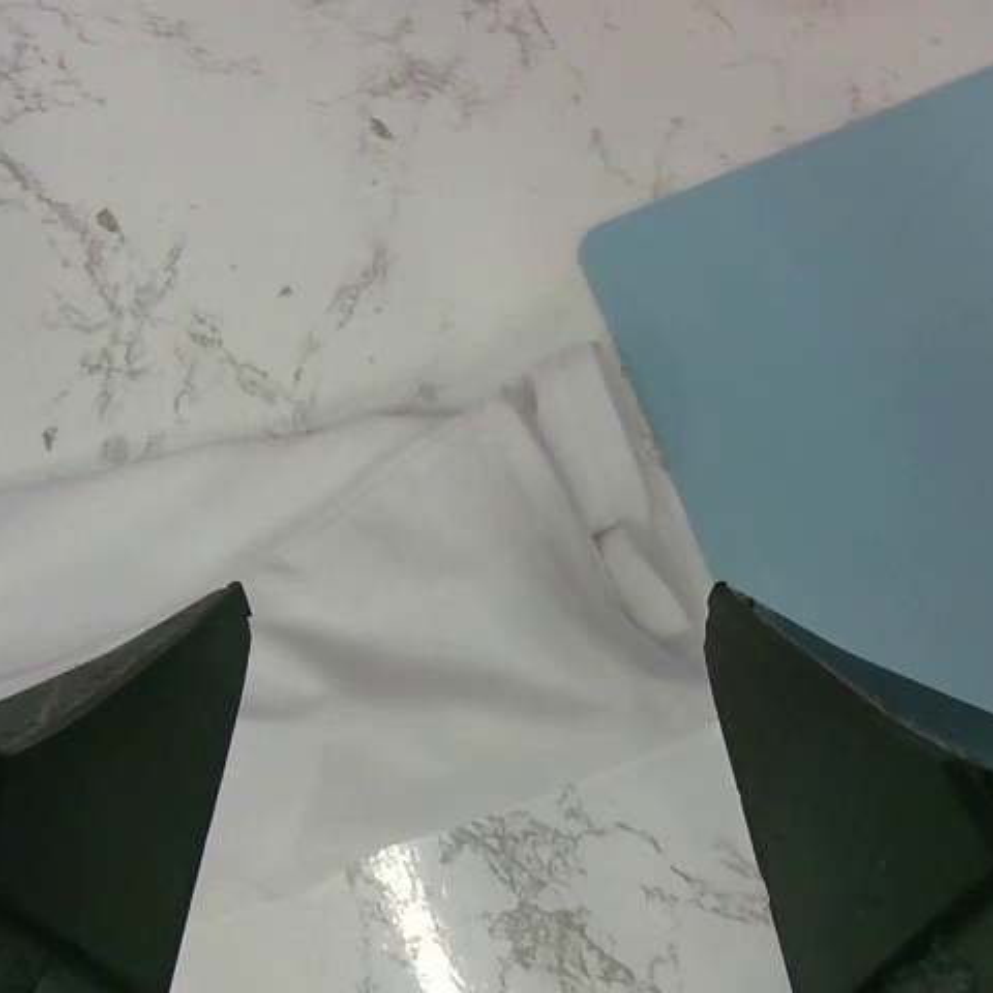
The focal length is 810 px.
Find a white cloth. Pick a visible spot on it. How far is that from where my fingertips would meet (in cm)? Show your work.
Where the fingertips would meet: pixel (473, 611), depth ≈ 14.9 cm
White cloth: pixel (476, 584), depth ≈ 29.6 cm
Ahead = object depth - fingertip depth = 29.6 - 14.9 = 14.7 cm
Right of the fingertips ≈ -0.1 cm
Down from the fingertips ≈ 1.1 cm
Total distance = sqrt(ahead^2 + right^2 + down^2) = sqrt(14.7^2 + (-0.1)^2 + 1.1^2) = 14.7 cm
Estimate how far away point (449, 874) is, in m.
0.279
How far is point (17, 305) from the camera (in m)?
0.356
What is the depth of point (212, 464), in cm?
32.3
